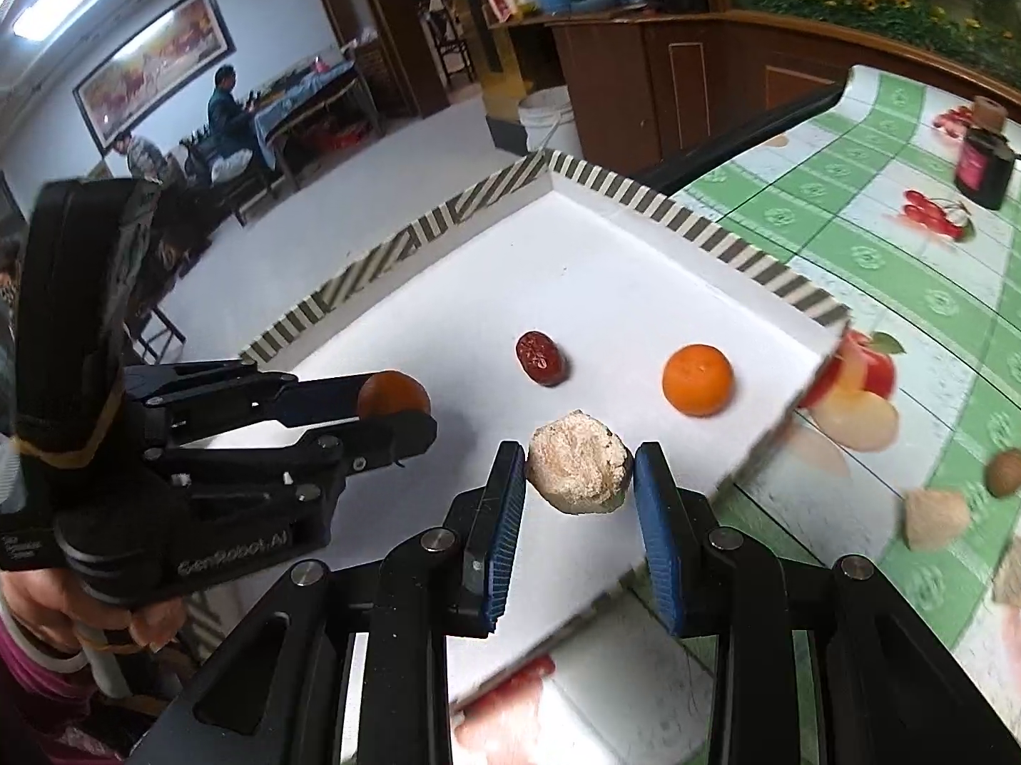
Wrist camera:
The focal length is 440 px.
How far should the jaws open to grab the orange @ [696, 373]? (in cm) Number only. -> 3.0
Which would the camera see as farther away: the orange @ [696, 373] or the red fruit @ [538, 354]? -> red fruit
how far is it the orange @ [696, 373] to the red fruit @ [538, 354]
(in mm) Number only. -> 72
